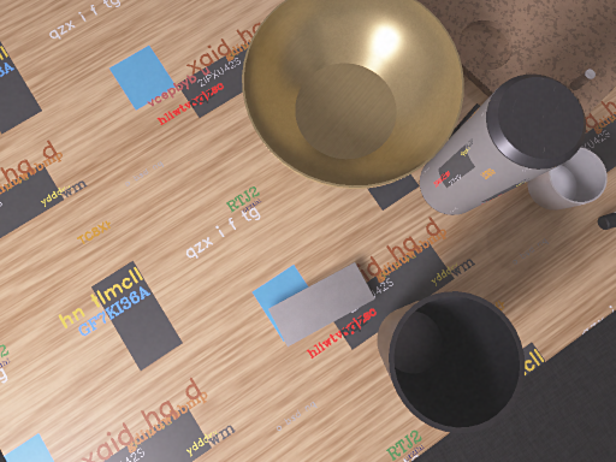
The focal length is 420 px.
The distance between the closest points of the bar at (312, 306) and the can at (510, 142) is 0.078m.
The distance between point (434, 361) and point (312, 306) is 0.104m.
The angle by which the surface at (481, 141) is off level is 90 degrees.
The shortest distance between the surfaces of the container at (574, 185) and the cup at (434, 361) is 0.123m.
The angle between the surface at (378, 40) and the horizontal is 46 degrees.
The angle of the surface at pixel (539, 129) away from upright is 90 degrees.
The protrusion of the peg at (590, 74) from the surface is 0.019m.
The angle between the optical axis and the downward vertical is 9 degrees.
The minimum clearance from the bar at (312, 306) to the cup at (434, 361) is 0.016m.
